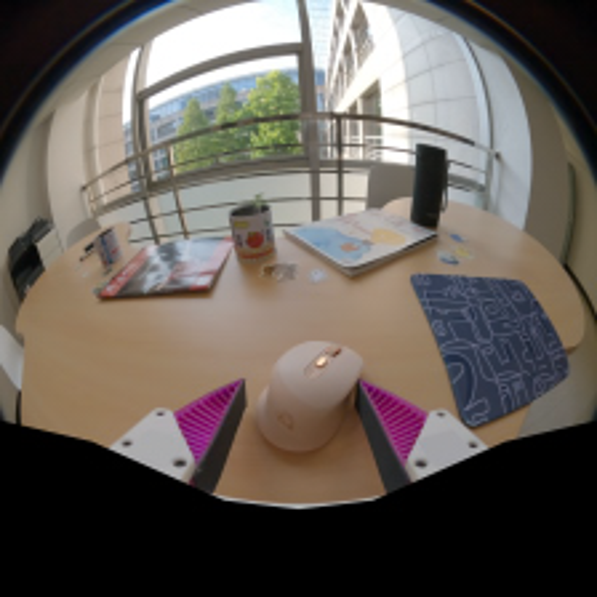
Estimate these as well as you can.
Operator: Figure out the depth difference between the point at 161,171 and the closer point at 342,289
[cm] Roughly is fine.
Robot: 123
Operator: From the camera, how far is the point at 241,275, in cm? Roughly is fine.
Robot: 36
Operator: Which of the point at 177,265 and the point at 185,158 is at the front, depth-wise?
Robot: point at 177,265
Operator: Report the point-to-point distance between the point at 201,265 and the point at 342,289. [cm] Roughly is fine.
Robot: 25
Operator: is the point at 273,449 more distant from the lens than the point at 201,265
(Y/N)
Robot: N
